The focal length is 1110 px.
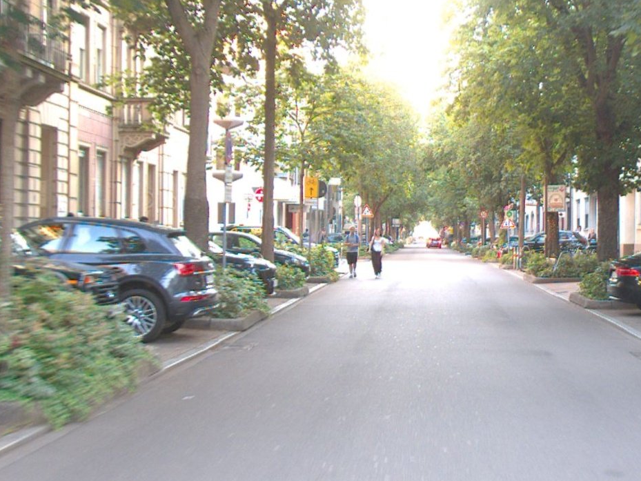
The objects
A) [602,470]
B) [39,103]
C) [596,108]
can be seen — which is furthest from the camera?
[39,103]

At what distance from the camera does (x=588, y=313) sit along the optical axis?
75.5 feet

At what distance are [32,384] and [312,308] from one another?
16.3 metres

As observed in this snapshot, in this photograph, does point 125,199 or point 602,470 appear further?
point 125,199

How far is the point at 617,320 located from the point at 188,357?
30.5 feet

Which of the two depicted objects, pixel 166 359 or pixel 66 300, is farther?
pixel 166 359

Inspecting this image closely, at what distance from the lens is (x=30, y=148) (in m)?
28.0

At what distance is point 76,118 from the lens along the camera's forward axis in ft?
105

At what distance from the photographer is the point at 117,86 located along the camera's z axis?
35.3 meters

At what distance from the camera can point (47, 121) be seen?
29128 millimetres

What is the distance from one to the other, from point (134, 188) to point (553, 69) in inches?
669

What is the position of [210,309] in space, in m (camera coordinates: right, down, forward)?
(-1.61, 0.97, 16.75)

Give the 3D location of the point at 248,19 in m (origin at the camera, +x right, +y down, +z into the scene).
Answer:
(-1.65, -4.85, 25.99)

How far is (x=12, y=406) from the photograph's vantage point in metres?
9.24

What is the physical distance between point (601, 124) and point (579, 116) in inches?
21.3

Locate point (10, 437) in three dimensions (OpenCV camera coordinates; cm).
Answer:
(-241, 146, 904)

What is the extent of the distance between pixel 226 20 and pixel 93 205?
1002 cm

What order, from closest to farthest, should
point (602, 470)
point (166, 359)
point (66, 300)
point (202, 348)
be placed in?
1. point (602, 470)
2. point (66, 300)
3. point (166, 359)
4. point (202, 348)

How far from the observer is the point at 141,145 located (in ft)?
115

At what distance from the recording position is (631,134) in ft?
78.3

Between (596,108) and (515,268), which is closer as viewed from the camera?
(596,108)

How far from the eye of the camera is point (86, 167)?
108 ft

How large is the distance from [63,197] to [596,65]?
1510 cm
